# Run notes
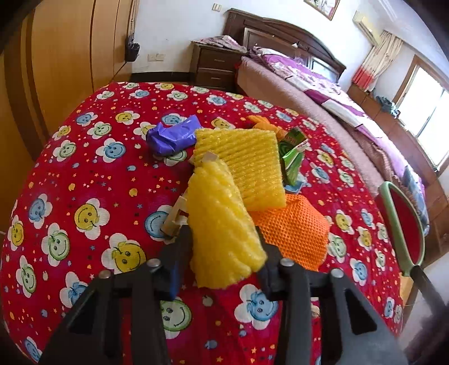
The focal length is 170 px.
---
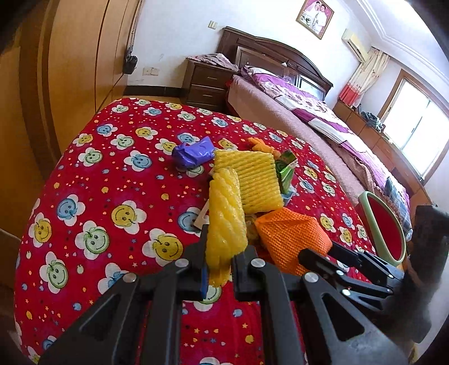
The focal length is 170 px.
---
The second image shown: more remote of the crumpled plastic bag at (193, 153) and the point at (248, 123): The point at (248, 123).
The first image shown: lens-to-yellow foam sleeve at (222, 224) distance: 3 inches.
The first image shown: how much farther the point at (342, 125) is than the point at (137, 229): 27 inches.
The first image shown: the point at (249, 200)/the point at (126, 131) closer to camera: The point at (249, 200).
